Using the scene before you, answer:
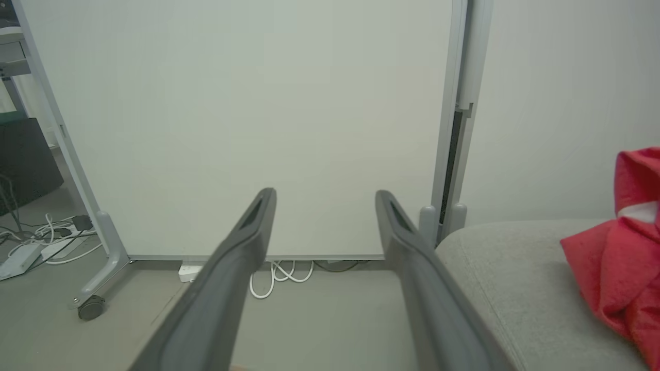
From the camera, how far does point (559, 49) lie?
0.50 m

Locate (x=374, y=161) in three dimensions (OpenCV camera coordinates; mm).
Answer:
(116, -56, 623)

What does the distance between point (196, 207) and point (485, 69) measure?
798 millimetres

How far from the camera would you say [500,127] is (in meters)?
0.58

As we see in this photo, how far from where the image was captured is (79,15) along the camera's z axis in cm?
52.3

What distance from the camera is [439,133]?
23.12 inches

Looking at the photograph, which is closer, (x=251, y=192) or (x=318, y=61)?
(x=318, y=61)

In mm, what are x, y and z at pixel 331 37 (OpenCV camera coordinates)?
(10, -305, 519)

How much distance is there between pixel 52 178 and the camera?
152.8 centimetres

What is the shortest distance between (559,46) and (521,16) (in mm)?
107

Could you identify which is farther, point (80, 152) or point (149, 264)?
point (149, 264)

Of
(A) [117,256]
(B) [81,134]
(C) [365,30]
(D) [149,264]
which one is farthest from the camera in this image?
(D) [149,264]

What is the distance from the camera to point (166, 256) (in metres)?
0.79

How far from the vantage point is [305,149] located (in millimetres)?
621

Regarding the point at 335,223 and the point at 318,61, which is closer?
the point at 318,61

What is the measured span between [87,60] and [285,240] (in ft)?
2.15

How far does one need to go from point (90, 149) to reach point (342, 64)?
2.288ft

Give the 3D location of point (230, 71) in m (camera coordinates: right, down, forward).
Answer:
(-0.215, -0.252, 0.557)

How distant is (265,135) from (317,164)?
0.15 meters

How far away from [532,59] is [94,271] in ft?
4.64

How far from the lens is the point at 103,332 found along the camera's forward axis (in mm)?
632

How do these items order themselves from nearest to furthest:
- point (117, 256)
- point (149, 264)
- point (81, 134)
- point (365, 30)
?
point (365, 30) < point (81, 134) < point (117, 256) < point (149, 264)

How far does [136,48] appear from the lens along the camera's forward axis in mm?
547
